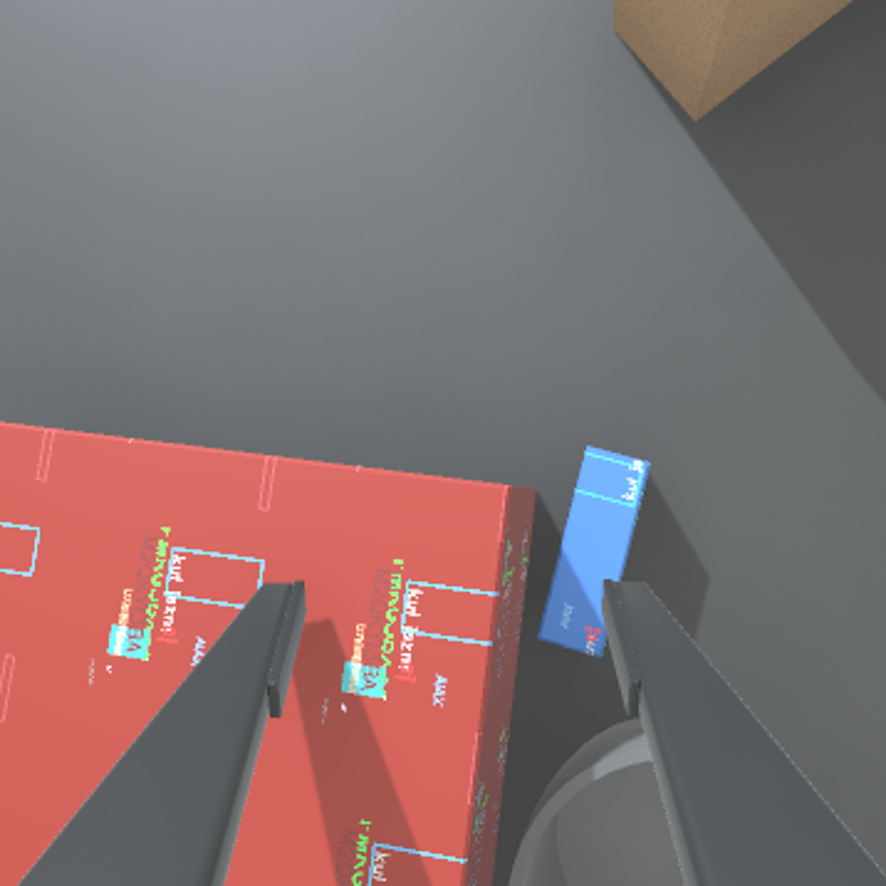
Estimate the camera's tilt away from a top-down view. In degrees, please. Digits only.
10
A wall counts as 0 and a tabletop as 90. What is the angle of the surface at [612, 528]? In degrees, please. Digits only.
90
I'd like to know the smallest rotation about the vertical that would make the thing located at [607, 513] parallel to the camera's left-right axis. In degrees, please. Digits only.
74
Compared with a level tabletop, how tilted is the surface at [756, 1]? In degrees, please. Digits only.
90
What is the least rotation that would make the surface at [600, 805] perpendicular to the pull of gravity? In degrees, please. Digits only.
0
